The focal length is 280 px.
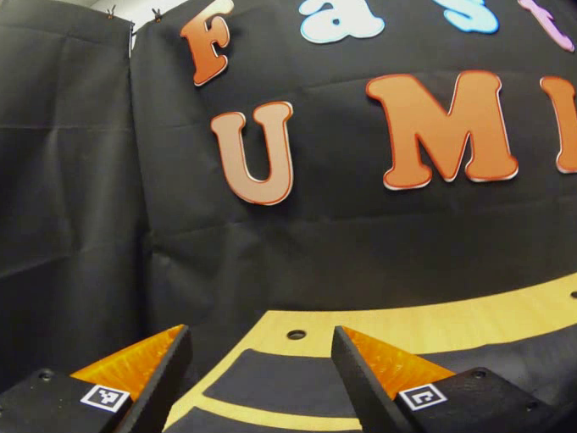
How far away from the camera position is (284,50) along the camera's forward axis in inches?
28.96

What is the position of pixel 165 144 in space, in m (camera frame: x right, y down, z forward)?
(-0.478, -0.324, 0.953)

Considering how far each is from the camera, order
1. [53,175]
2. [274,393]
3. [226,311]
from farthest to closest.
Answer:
[226,311]
[53,175]
[274,393]

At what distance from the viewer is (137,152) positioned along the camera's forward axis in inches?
39.89

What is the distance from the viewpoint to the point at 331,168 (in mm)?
751

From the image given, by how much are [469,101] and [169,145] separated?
3.401 ft

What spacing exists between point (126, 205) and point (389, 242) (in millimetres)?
932

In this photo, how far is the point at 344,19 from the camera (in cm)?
62.8

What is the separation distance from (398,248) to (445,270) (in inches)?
7.14

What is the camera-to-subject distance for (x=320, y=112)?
722mm

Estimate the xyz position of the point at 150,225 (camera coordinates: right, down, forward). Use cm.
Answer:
(-54.9, 4.4, 98.3)

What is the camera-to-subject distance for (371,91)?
653 millimetres

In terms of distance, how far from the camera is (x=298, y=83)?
28.88 inches

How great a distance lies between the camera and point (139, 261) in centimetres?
89.3

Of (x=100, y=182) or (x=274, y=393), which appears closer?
(x=274, y=393)

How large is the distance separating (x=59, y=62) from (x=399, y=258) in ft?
5.04

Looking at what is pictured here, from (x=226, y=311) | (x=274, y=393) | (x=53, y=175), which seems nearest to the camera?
(x=274, y=393)

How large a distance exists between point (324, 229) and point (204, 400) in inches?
24.30

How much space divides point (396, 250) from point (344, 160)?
13.03 inches

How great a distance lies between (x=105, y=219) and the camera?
0.81 metres

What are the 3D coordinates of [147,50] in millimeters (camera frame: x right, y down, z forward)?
(-672, -940, 966)

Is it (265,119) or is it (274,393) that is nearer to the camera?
(274,393)

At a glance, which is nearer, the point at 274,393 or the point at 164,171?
the point at 274,393
